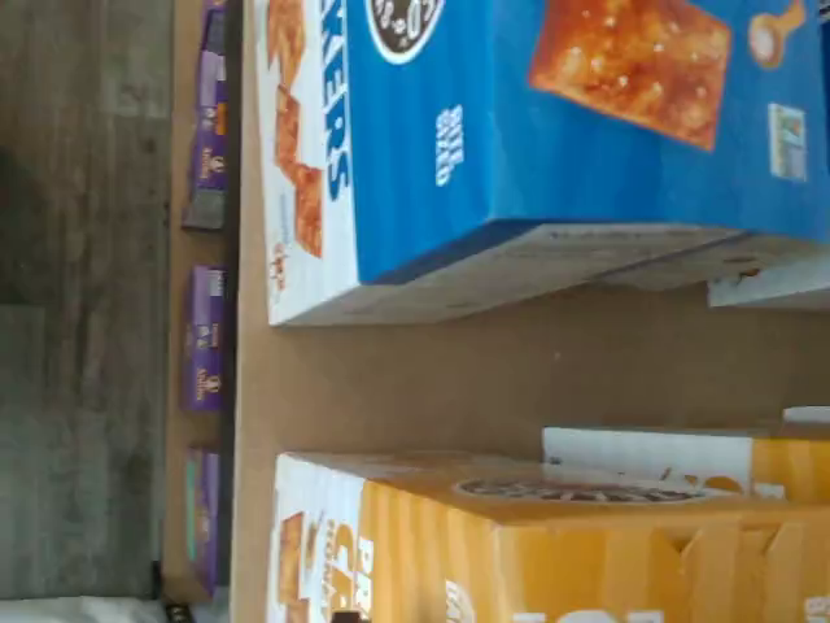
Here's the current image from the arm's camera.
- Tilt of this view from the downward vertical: 20 degrees
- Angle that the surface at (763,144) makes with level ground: 7 degrees
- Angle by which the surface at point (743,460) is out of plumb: 0 degrees
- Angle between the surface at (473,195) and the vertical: 1 degree
